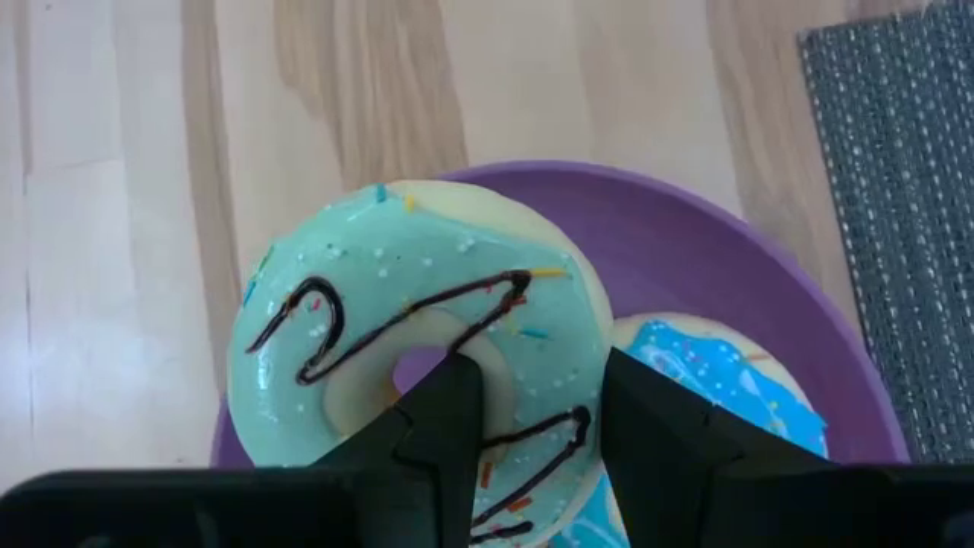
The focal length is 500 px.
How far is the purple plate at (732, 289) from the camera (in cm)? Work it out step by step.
Actual size ≈ 12.1 cm
Opposite edges: (517, 161), (890, 408)
Apparent size = √((890 - 517)² + (408 - 161)²) = 447 px
Distance = focal length · actual size / apparent size = 500 · 12.1 / 447 = 13.5 cm
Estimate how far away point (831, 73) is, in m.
0.157
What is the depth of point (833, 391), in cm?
13.6
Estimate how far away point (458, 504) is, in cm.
7.4
